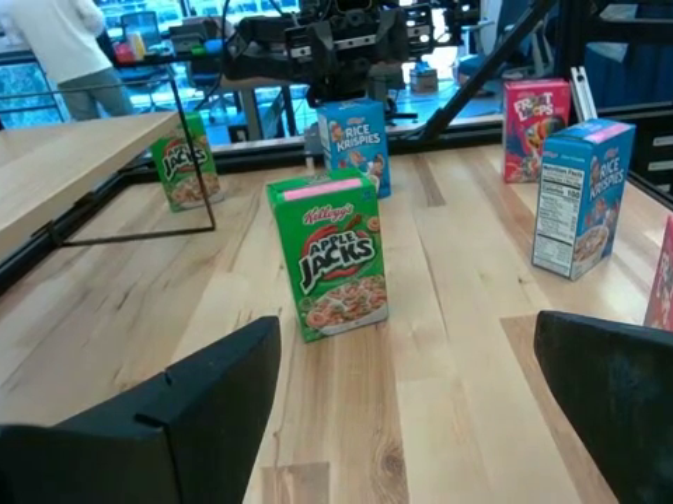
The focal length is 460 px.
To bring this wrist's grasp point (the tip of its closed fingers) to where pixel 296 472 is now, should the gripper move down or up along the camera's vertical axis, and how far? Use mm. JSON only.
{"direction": "down", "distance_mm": 109}

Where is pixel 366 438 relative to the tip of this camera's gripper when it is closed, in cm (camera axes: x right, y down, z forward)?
(0.2, 9.6, 16.9)

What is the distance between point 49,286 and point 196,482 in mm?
529

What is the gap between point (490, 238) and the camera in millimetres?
471

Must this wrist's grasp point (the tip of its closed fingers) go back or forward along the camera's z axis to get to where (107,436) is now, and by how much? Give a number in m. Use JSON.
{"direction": "back", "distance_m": 0.055}

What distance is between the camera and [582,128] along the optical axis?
0.36 m

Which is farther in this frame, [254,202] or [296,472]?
[254,202]

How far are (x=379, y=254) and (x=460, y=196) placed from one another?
273 mm

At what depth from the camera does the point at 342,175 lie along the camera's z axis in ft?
1.09

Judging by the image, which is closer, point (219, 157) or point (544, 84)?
point (544, 84)

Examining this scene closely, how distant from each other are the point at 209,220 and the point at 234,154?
24.5 cm

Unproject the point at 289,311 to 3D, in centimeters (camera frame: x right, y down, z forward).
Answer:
(-4.1, 5.3, 40.6)

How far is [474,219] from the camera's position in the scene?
0.52 meters

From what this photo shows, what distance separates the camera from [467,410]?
0.28 metres

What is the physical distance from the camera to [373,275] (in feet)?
1.16

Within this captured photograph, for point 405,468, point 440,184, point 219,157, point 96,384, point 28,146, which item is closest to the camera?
point 405,468

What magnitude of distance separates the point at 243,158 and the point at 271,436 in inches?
22.46

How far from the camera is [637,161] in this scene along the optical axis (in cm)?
73.5

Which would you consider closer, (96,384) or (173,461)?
(173,461)

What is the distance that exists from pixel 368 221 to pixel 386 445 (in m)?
0.15

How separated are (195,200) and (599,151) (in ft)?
1.67

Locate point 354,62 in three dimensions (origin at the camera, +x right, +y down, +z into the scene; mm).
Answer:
(23, -236, 565)

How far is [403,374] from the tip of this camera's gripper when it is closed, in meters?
0.23

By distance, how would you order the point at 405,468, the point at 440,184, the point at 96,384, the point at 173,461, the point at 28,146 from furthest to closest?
the point at 440,184, the point at 28,146, the point at 96,384, the point at 405,468, the point at 173,461

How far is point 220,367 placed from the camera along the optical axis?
78 mm

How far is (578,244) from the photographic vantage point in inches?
14.47

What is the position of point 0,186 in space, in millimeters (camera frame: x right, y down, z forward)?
(-229, -45, 322)
